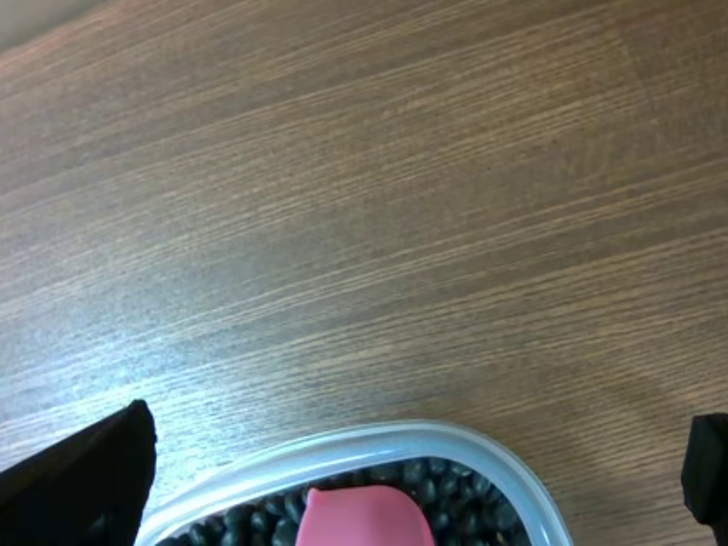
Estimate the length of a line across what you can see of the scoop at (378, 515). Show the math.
True size ~ 4.2 cm
Edge pixels: (303, 515), (424, 515)
Apparent size = 424 - 303 = 121 px
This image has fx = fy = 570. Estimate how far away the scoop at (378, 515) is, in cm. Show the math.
Distance from the camera = focal length * true size / apparent size = 570 * 4.2 / 121 = 19.8 cm
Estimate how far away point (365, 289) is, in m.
0.269
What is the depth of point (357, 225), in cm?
27.7
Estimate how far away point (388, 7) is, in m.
0.300
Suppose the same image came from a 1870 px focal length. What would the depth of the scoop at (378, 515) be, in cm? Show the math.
Distance from the camera = focal length * true size / apparent size = 1870 * 4.2 / 121 = 64.9 cm
